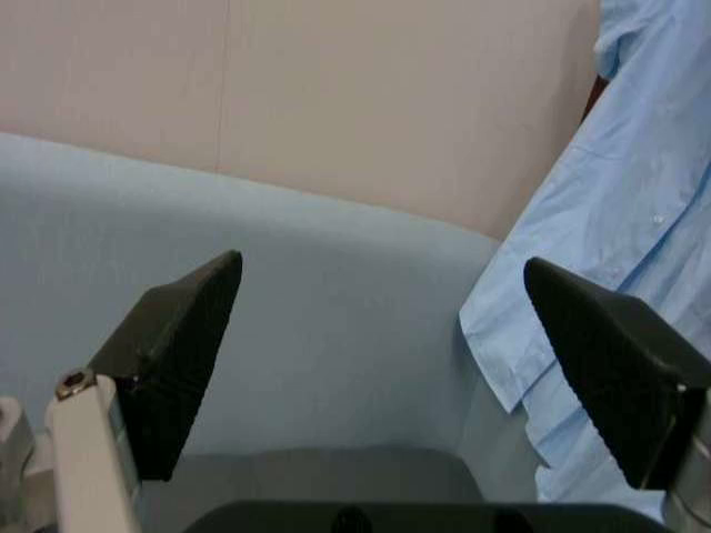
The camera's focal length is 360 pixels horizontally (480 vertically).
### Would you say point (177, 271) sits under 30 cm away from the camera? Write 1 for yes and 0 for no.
0

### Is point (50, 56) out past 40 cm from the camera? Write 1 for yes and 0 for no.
1

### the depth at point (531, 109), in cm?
Approximately 77 cm

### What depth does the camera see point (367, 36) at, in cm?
Approximately 63 cm

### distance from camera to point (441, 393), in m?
Approximately 0.82 m

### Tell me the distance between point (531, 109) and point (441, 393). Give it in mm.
Approximately 505 mm

